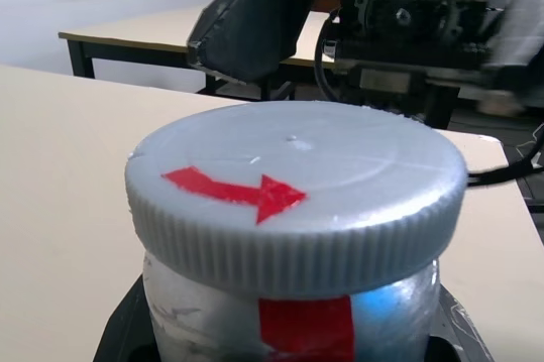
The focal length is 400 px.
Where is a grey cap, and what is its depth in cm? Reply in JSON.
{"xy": [283, 200], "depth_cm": 6.0}
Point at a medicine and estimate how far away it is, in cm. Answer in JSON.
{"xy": [294, 222], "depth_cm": 5.6}
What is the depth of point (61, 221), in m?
0.346
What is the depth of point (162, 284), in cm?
7.2
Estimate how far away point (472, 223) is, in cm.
41.5
